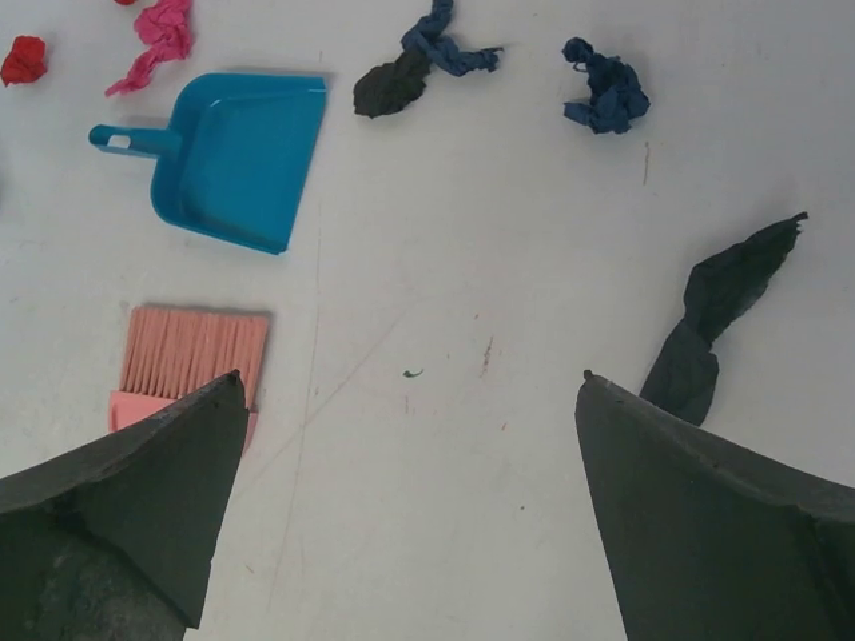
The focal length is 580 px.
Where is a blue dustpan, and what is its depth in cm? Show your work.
Pixel: (233, 150)
Edge pixels: (178, 227), (220, 73)
Span in pixels = sqrt((220 - 178)^2 + (227 - 73)^2) = 160 px
Actual span ≈ 11.8 cm
Distance from the camera = focal length * actual span / span in pixels = 580 * 11.8 / 160 = 42.8 cm
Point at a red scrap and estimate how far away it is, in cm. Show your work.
Pixel: (23, 66)
Edge pixels: (21, 36), (24, 83)
Span in pixels = sqrt((24 - 21)^2 + (83 - 36)^2) = 47 px
Actual span ≈ 4.0 cm
Distance from the camera = focal length * actual span / span in pixels = 580 * 4.0 / 47 = 49.4 cm
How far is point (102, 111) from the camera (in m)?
0.48
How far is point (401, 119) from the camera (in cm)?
38.0
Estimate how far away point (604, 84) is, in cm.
31.8
